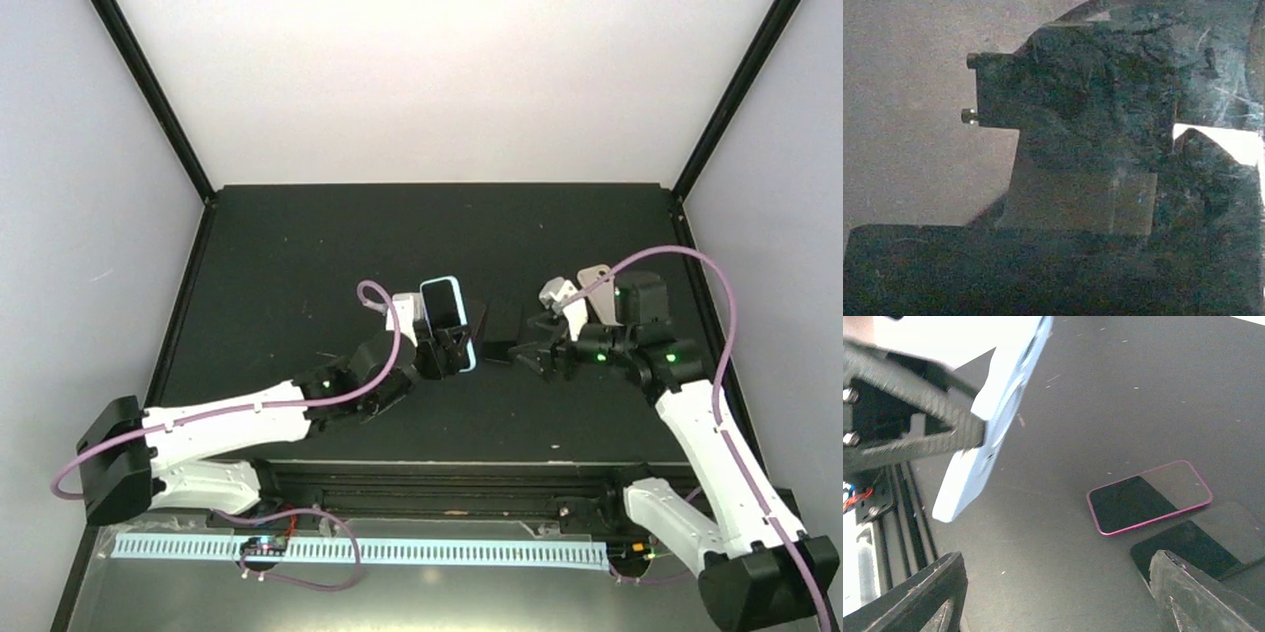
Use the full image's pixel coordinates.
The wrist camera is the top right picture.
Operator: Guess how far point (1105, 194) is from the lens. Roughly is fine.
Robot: 8 centimetres from the camera.
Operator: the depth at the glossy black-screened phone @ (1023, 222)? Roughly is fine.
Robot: About 8 centimetres.
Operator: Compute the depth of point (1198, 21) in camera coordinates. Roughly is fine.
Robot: 7 centimetres or so.
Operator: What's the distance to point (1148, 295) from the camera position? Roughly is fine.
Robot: 8 centimetres.
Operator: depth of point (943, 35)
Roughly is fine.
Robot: Somewhere near 8 centimetres.
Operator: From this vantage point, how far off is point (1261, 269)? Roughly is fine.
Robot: I'd say 8 centimetres.
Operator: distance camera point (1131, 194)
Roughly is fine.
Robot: Looks like 8 centimetres.
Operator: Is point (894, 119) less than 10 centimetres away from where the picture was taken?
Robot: Yes.
